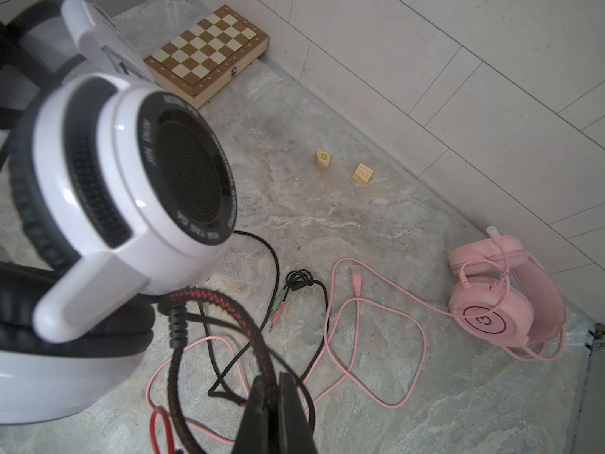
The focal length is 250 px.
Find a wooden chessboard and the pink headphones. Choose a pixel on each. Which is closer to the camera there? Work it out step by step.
Wooden chessboard: at (194, 65), depth ≈ 49.0 cm
Pink headphones: at (511, 317), depth ≈ 35.9 cm
Compare the depths: 35.9 < 49.0
Closer to the camera: pink headphones
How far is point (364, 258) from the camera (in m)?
0.453
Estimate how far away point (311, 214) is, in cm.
46.4
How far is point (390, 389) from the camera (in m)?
0.390
